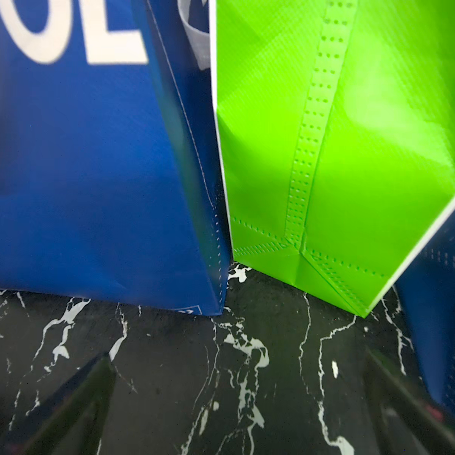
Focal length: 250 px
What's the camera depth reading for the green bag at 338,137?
9.0 centimetres.
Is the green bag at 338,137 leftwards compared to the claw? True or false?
False.
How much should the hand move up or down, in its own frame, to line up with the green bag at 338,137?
Up by 7.2 centimetres.
